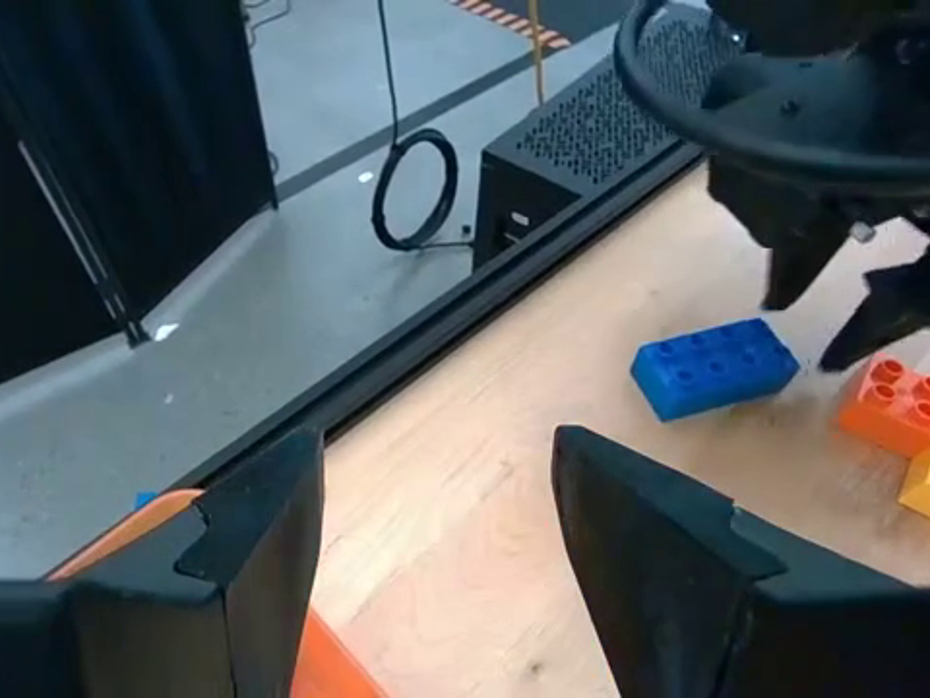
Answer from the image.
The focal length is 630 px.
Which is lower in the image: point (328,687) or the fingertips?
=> Point (328,687) is lower in the image.
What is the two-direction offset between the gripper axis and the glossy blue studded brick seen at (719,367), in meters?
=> You'd move 0.142 m right and 0.045 m down.
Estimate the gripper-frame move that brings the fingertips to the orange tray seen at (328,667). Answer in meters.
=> You'd move 0.026 m left, 0.098 m down and 0.049 m forward.
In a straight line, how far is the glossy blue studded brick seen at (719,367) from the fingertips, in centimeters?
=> 22.2 cm.
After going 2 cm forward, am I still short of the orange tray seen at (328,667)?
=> yes
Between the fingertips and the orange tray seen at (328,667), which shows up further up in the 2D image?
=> The fingertips are further up in the 2D image.
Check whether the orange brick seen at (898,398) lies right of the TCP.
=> yes
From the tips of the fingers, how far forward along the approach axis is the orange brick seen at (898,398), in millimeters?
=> 149 mm in the pointing direction.
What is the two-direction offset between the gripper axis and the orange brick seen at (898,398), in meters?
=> Move 0.213 m right and 0.053 m down.
